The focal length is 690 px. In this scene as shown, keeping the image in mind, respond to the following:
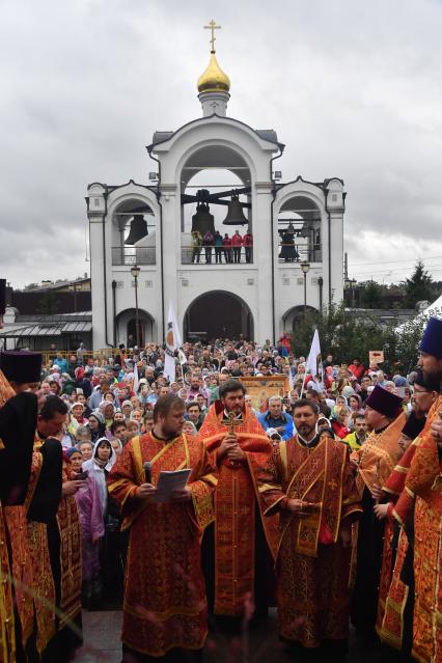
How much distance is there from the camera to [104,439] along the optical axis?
6.50 m

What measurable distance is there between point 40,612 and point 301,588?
1818 mm

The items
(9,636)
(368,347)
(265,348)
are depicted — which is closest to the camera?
(9,636)

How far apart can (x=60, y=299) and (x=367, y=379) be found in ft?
155

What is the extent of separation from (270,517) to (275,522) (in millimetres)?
63

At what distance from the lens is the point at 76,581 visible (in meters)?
5.00

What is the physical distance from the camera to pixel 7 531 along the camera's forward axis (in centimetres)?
344

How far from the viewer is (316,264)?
32.3 m

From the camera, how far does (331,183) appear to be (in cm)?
3188

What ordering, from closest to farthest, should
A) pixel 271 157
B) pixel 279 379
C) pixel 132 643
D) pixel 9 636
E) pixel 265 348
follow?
pixel 9 636 → pixel 132 643 → pixel 279 379 → pixel 265 348 → pixel 271 157

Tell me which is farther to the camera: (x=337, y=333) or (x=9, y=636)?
(x=337, y=333)

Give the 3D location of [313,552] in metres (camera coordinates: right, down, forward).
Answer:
(0.66, 1.57, 4.88)

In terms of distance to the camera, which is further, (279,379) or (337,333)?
(337,333)

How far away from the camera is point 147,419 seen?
7.46m

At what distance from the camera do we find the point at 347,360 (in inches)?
803

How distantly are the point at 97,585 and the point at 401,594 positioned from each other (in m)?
2.92

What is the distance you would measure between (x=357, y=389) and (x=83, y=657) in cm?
967

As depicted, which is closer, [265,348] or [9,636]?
[9,636]

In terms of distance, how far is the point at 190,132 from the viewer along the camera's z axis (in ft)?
103

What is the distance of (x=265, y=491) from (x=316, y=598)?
84cm

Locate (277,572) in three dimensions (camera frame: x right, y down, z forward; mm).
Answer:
(421, 1792, 5102)

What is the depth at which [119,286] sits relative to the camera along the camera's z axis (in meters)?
31.8

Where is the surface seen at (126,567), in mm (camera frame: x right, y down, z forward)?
(-683, 1693, 4926)
